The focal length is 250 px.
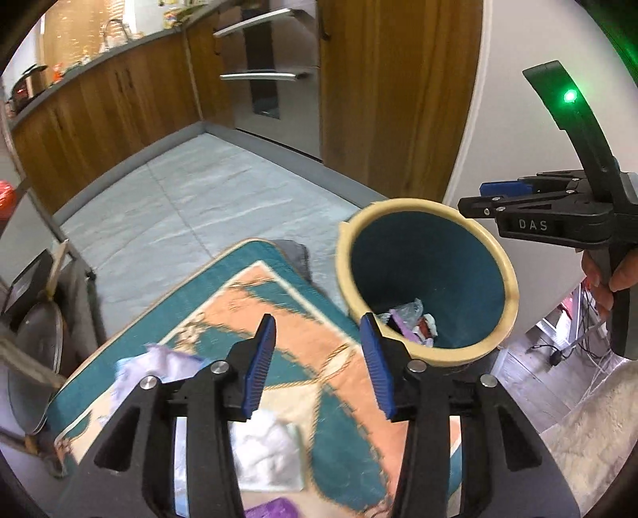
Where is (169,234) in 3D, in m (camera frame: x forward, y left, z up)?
(0.720, 0.496, 0.091)

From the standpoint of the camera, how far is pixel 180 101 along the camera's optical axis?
1.072 meters

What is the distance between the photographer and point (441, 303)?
17.02 inches

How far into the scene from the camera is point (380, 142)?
536 mm

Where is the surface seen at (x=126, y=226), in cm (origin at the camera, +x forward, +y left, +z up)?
(77.2, 77.1, 14.2)

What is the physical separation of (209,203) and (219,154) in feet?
1.448

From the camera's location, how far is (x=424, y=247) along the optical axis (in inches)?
15.77

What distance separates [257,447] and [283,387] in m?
0.087

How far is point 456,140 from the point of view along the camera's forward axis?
39.1 cm

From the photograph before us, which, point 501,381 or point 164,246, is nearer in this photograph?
point 501,381

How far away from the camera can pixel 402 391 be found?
0.068 meters

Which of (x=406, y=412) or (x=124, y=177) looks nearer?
(x=406, y=412)

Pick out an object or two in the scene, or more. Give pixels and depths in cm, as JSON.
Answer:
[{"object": "patterned rug", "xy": [278, 302], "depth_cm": 28.4}, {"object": "white wad", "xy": [267, 446], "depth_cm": 14.4}, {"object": "grey tiled floor", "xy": [191, 199], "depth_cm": 84.3}]

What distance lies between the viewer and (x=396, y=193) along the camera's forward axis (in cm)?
60.0

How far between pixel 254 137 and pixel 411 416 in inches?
43.91

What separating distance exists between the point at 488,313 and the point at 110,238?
1193 mm

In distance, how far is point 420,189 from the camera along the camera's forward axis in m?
0.534

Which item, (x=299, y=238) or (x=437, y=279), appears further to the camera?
(x=299, y=238)
